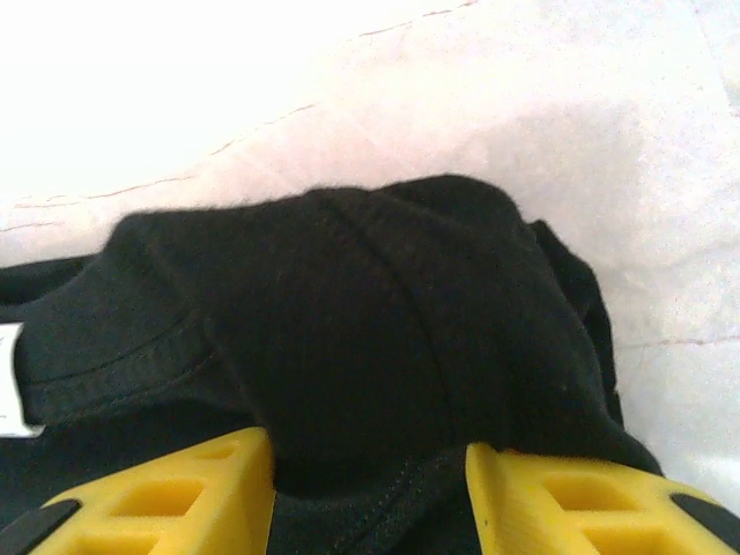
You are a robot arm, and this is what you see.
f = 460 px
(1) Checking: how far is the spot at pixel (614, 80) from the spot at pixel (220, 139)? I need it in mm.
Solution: 87 millimetres
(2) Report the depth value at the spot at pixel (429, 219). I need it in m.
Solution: 0.082 metres
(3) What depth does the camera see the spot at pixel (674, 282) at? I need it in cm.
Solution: 8.6 centimetres
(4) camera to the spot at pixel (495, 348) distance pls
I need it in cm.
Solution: 7.4 centimetres
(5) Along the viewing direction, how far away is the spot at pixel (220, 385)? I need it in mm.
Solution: 87 millimetres
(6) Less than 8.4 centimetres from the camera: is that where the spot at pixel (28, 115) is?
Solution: No
